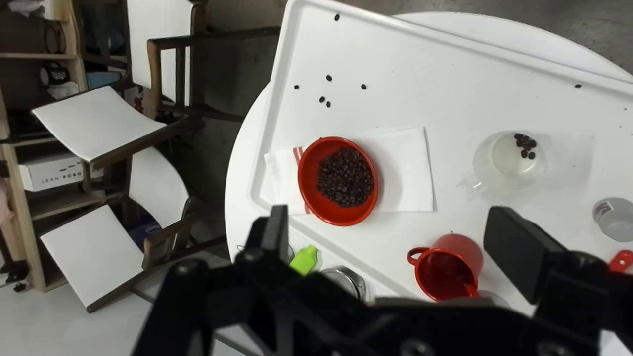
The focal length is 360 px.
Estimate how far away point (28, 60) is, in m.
1.694
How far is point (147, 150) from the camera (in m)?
1.573
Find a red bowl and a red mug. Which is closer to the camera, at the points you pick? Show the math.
Red bowl: at (341, 216), depth ≈ 66.7 cm
Red mug: at (458, 253), depth ≈ 53.8 cm
Comparison: 53.8 < 66.7
Closer: red mug
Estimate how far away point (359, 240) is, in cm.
71.1
